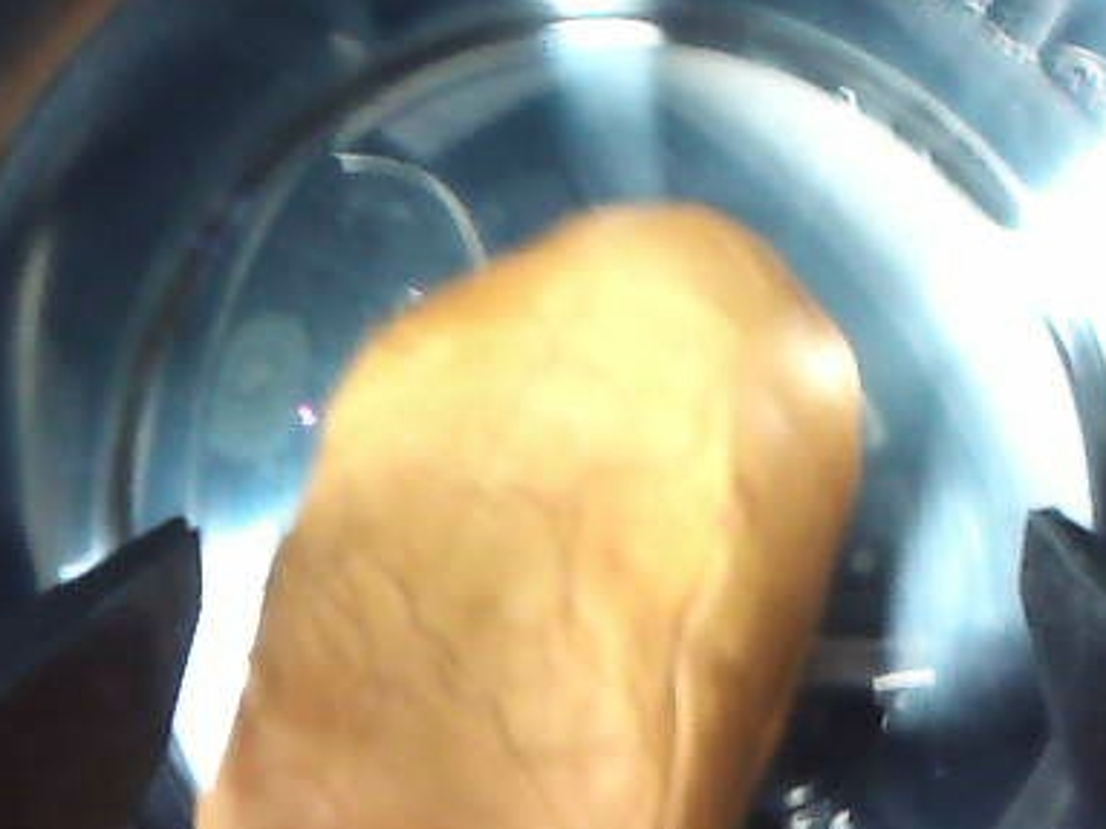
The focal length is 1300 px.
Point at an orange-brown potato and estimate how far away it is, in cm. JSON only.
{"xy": [547, 587], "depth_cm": 10.7}
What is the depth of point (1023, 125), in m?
0.165
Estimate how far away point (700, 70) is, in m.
0.185
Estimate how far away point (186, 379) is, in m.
0.188
